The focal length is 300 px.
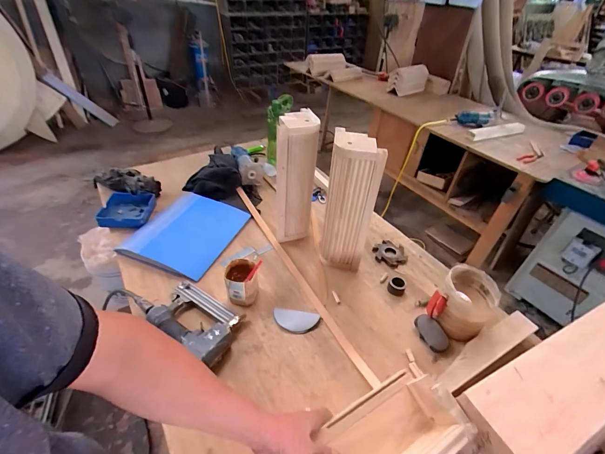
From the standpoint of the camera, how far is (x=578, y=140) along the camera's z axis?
1600mm

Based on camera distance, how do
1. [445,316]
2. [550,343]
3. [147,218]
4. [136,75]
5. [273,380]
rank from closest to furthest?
[550,343] → [273,380] → [445,316] → [147,218] → [136,75]

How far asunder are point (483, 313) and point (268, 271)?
0.527 meters

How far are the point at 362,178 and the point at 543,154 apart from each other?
1403 millimetres

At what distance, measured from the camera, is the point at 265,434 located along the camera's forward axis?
42.2cm

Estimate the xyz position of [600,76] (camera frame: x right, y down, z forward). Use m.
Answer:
(1.657, -0.834, 1.683)

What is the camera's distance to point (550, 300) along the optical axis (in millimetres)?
1586

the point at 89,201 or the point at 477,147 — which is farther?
the point at 89,201

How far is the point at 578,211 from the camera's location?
1381mm

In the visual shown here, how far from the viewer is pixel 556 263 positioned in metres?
1.487

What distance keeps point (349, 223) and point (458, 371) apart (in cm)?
40.9

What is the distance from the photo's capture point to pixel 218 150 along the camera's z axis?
118.2 cm

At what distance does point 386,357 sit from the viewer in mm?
676

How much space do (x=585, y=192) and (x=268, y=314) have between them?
148.2 centimetres

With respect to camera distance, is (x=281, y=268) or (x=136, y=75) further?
(x=136, y=75)

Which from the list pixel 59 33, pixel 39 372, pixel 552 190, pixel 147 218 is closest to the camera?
pixel 39 372

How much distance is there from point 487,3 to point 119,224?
267.8 centimetres

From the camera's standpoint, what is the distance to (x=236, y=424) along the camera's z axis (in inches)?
15.99

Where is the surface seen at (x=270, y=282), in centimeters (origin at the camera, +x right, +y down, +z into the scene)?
(-8.7, 14.8, 81.5)

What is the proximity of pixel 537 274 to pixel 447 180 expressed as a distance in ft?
2.350

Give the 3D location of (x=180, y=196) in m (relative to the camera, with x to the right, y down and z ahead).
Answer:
(-0.423, -0.105, 1.048)

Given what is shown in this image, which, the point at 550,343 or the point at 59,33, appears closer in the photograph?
the point at 550,343

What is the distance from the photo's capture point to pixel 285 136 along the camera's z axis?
73.1cm
